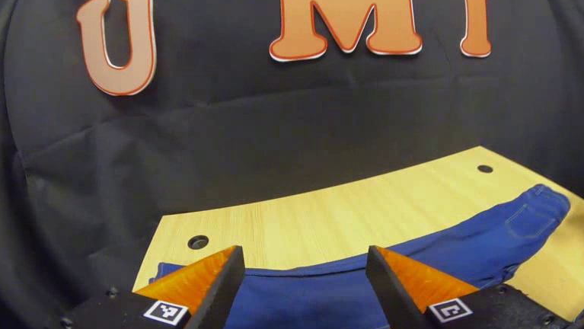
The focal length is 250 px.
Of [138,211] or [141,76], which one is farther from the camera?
[138,211]

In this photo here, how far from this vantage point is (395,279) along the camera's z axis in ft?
0.344

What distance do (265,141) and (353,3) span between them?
0.427 metres

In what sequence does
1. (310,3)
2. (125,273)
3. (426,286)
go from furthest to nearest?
(125,273) > (310,3) > (426,286)

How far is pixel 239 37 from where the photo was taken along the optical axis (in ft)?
1.440

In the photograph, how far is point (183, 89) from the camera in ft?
1.574

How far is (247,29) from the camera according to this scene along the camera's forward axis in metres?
0.431

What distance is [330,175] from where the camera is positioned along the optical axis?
0.681 m

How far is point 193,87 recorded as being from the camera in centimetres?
48.1

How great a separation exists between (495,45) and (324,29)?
1.993 ft

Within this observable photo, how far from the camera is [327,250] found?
49.1 centimetres

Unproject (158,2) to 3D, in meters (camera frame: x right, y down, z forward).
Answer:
(-0.290, -0.378, 0.346)

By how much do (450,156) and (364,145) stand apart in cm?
37.4

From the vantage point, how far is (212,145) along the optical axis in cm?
56.9

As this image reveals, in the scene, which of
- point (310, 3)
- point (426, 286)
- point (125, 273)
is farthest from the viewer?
point (125, 273)

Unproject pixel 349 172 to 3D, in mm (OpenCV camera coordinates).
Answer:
(167, 27, 689)

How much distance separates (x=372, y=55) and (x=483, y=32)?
434mm

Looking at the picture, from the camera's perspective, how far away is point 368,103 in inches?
22.63

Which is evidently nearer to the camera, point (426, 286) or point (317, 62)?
point (426, 286)

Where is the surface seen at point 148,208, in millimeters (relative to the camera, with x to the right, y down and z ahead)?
(-420, 151, 614)

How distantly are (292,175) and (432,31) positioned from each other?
589 mm

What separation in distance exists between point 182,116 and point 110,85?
0.679 feet

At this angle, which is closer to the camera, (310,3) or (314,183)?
(310,3)
